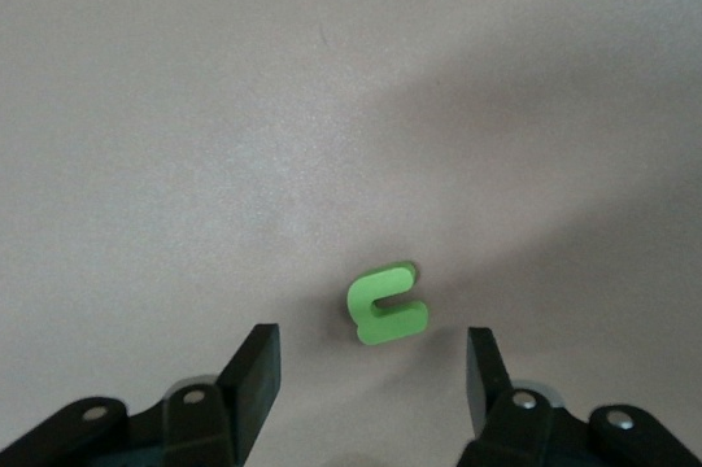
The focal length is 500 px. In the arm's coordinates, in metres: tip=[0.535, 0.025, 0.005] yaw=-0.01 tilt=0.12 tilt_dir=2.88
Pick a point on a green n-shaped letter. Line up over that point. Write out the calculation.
Green n-shaped letter: pixel (380, 324)
Where the gripper would land: (377, 350)
Offset right in the image ≈ 0.002 m
Offset up in the image ≈ 0.012 m
Image right, in the arm's axes = (cos(yaw), sin(yaw)) = (cos(-0.01), sin(-0.01)) = (1.000, -0.010)
Image up, in the arm's axes = (-sin(yaw), cos(yaw)) = (0.010, 1.000)
Move = offset right × image right + offset up × image up = 0.002 × (1.000, -0.010) + 0.012 × (0.010, 1.000) = (0.002, 0.012) m
Goal = tip + move = (0.535, 0.025) + (0.002, 0.012) = (0.537, 0.037) m
Length of the move = √(0.002² + 0.012²) = 0.012 m
Lined up to begin with (within 0.02 m)? 0.012 < 0.02, so yes
